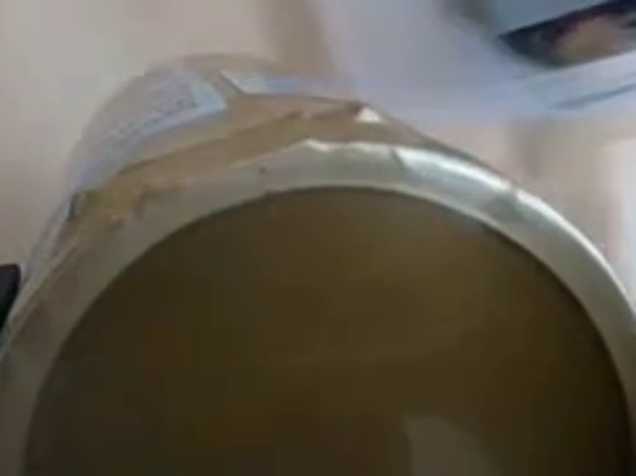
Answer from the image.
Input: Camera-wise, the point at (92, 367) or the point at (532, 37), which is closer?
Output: the point at (92, 367)
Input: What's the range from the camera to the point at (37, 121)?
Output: 24.6 centimetres
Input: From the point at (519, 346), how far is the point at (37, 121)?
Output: 20.2 centimetres
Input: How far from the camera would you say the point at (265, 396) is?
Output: 7.2 centimetres
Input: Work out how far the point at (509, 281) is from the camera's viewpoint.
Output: 7.5 centimetres
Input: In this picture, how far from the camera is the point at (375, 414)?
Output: 7.5 centimetres
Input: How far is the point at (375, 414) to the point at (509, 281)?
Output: 1.6 centimetres
